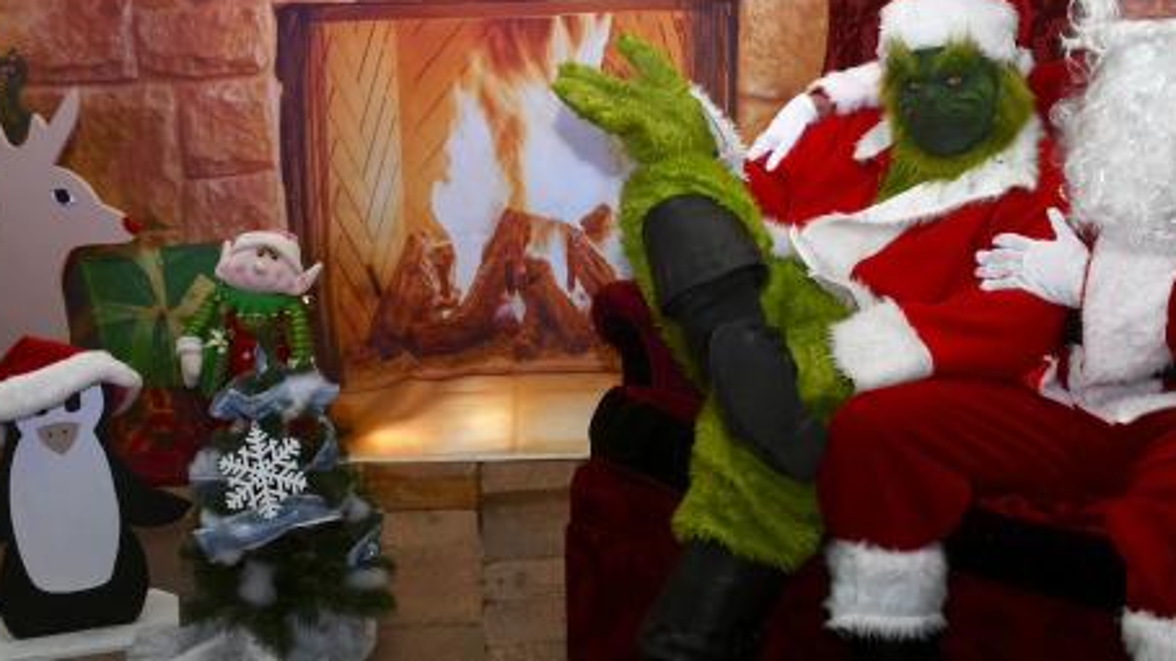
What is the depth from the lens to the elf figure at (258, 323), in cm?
236.3
